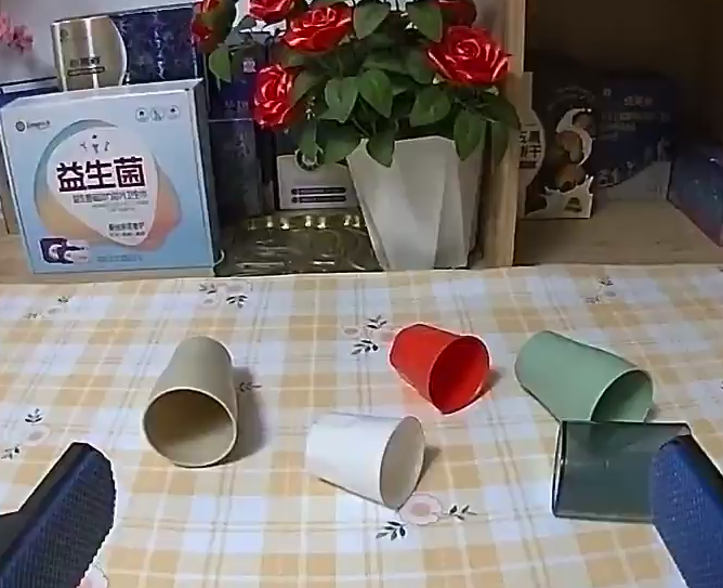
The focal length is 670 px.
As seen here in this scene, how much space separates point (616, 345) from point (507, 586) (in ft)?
1.023

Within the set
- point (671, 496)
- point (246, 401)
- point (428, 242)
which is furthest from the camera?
point (428, 242)

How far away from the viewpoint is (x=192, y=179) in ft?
2.621

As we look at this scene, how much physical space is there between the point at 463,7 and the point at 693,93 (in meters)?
0.519

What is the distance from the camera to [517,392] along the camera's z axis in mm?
564

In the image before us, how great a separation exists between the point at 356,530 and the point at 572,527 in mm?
147

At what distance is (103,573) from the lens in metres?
0.394

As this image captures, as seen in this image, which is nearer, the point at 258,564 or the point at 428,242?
the point at 258,564

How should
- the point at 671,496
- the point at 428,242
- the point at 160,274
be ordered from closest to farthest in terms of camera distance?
the point at 671,496 < the point at 428,242 < the point at 160,274

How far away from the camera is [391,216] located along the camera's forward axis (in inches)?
30.02

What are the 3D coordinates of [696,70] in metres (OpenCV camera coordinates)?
(0.562, -0.368, 0.972)

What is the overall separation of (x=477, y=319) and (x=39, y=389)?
439 mm

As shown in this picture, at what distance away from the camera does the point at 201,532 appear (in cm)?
43.2

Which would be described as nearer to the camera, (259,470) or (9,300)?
(259,470)

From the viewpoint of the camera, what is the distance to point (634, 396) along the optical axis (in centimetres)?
49.9

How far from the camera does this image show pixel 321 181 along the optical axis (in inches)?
38.98

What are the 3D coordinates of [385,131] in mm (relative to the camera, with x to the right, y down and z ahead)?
(24, -164, 661)

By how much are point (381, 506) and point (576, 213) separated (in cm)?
64.5

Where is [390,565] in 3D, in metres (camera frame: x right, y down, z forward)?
(0.018, 0.176, 0.406)

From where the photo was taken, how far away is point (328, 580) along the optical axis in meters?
0.396

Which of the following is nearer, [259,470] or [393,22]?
[259,470]

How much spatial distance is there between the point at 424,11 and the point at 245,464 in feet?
1.389

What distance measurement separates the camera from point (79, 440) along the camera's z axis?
0.515 meters
